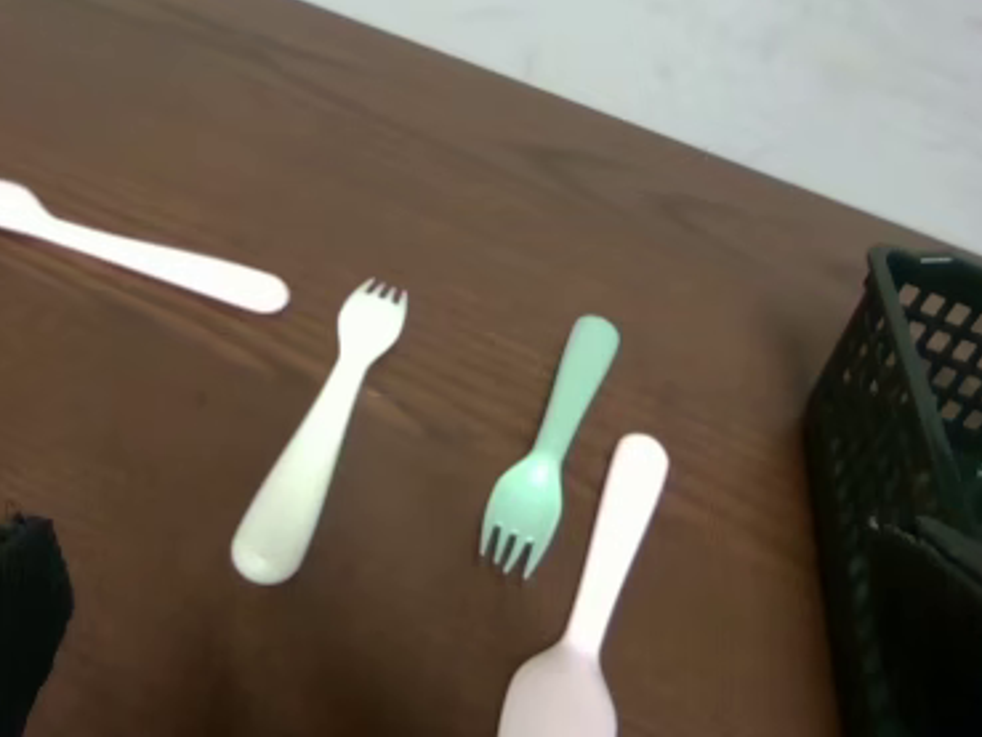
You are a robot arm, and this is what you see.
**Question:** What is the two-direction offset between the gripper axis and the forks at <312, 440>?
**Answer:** Left 0.052m, down 0.122m

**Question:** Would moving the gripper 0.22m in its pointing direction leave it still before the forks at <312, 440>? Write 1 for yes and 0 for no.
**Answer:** 0

